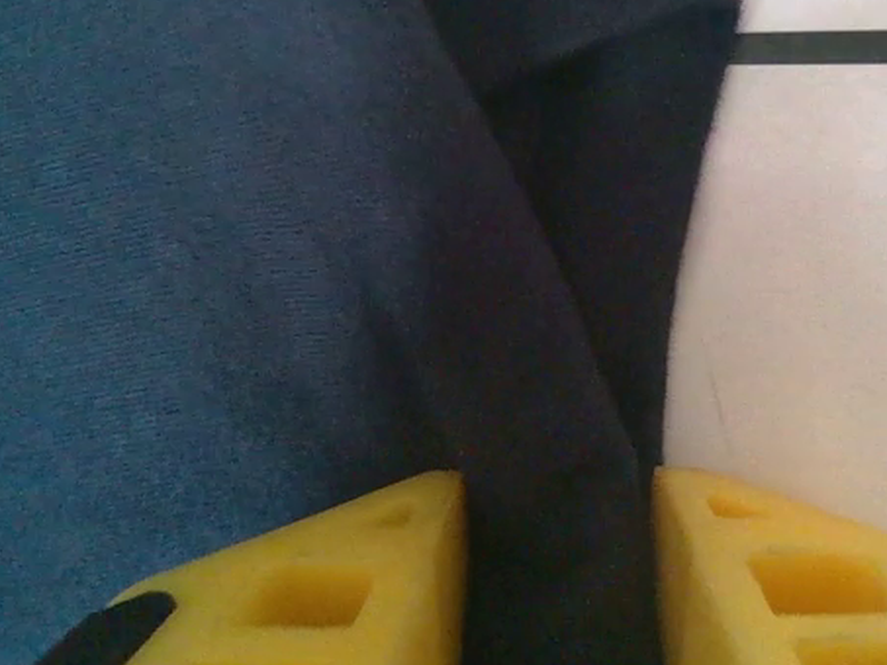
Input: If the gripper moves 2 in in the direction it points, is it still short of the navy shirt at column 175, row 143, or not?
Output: Nope
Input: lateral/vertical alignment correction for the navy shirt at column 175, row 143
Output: Left 1.9 in / up 1.6 in
